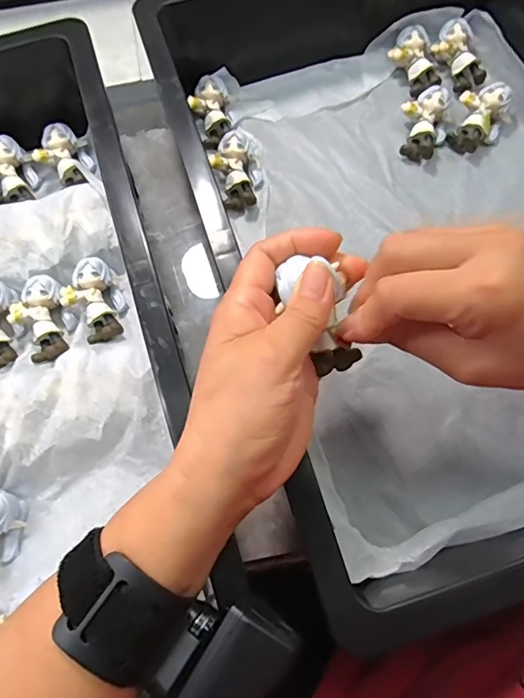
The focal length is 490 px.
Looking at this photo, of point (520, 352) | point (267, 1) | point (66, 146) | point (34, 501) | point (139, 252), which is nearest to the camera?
point (520, 352)

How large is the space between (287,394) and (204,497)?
0.167 ft

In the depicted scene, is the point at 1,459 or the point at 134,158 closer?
the point at 1,459

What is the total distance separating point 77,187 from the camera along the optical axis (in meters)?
0.370

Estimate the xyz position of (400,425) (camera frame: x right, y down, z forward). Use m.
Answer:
(0.096, 0.053, 0.334)

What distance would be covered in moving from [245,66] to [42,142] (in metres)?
0.199

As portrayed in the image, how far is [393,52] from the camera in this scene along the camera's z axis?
41.5 cm

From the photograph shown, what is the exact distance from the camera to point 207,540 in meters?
0.189

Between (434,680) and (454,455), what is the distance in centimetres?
15.9

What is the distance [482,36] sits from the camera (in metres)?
0.426

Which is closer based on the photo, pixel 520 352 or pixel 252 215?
pixel 520 352

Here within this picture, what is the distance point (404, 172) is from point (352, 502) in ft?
0.879

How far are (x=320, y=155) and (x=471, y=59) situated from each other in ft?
0.492

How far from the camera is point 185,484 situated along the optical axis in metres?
0.189

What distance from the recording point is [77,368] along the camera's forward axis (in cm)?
32.5

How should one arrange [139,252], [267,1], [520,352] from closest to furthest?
[520,352] → [139,252] → [267,1]

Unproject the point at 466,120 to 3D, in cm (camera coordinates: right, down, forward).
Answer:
(16.7, -18.6, 39.7)

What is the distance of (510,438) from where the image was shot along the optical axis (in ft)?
1.081

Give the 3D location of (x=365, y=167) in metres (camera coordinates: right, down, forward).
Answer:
(0.086, -0.151, 0.403)

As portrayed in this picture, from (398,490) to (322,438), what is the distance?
59mm

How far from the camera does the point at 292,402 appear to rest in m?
0.194

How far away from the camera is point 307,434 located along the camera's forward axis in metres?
0.231

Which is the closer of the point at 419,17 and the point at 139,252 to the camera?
the point at 139,252
